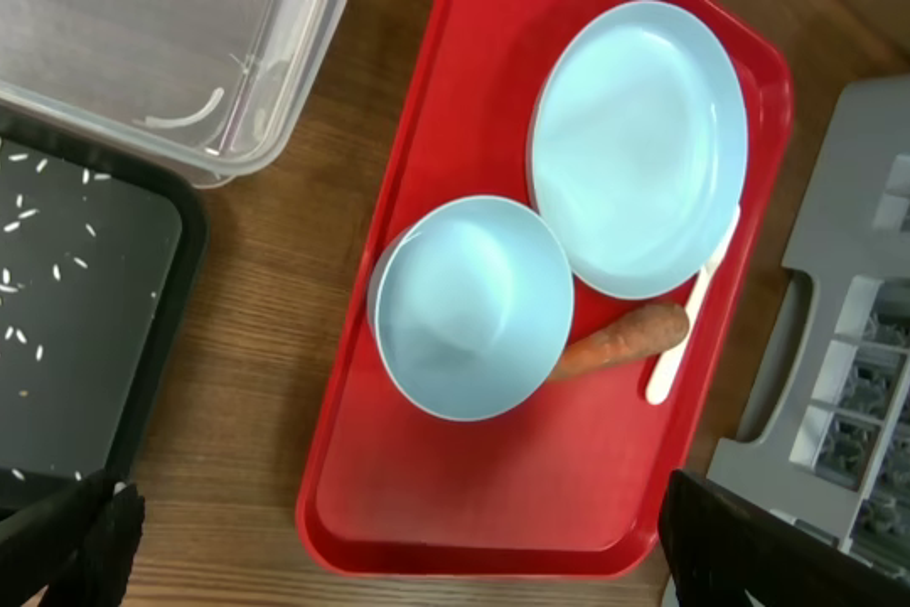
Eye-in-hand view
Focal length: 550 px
Input: If you push the white spoon near (663, 376) toward the centre of the photo, on which side of it are you, right or left?
1: right 2: left
Output: 1
Input: Is a leftward sweep from the image centre the one that risks meeting the white spoon near (663, 376)?
1: no 2: yes
Output: 1
